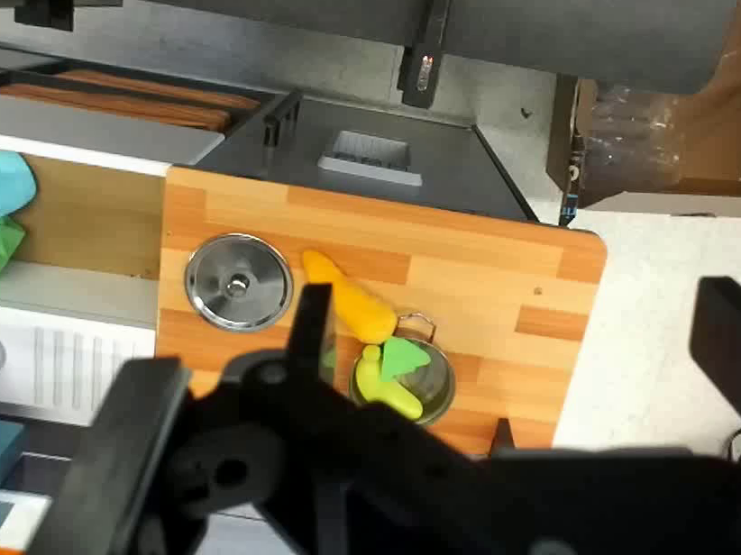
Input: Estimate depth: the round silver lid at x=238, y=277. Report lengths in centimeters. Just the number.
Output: 59.0
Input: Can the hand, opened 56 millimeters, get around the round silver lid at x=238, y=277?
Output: Nope.
